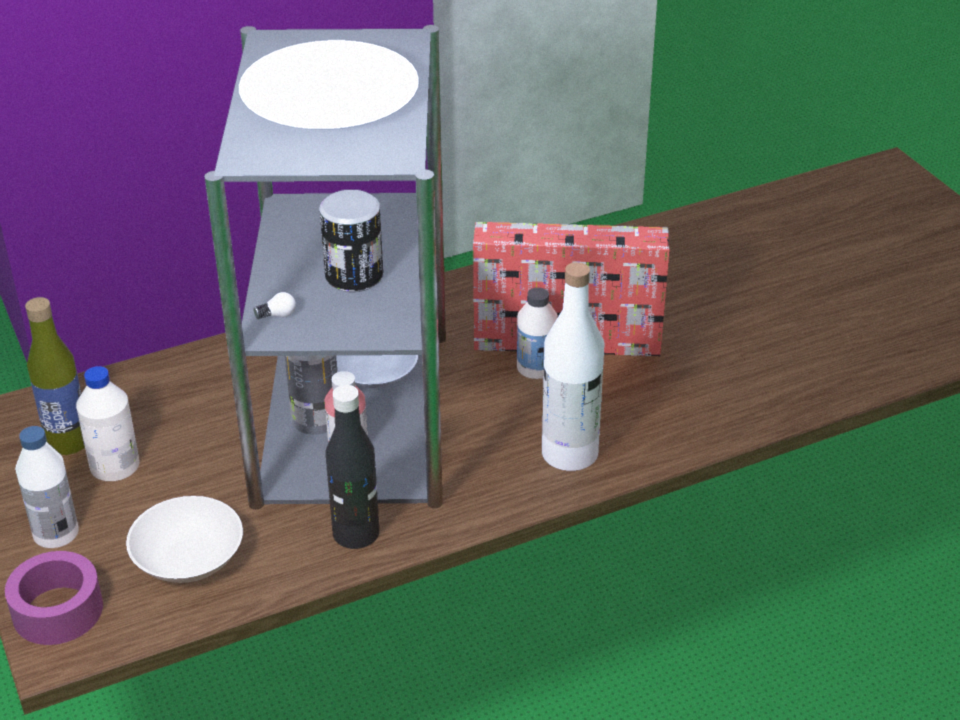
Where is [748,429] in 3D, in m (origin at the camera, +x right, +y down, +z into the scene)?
(0.367, 0.095, 2.160)

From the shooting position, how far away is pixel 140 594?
6.329 ft

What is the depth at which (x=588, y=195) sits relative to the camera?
3686 mm

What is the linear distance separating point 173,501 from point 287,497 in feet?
0.48

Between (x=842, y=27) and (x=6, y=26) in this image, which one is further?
(x=842, y=27)

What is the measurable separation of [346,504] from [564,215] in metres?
1.86

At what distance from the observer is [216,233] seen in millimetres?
1773

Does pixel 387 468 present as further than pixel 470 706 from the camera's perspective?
No

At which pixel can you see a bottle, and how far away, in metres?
[351,475], 1.908 metres

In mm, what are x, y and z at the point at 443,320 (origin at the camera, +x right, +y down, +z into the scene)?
(-53, -57, 2290)

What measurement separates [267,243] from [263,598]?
46.6cm

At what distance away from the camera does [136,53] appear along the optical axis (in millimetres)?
2859

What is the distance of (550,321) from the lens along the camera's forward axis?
2.19 m

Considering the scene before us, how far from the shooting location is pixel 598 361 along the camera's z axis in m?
2.00

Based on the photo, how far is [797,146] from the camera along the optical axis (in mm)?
3985

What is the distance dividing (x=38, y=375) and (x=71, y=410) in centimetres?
7.3

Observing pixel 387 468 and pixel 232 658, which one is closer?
pixel 387 468

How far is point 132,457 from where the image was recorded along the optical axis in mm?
2085
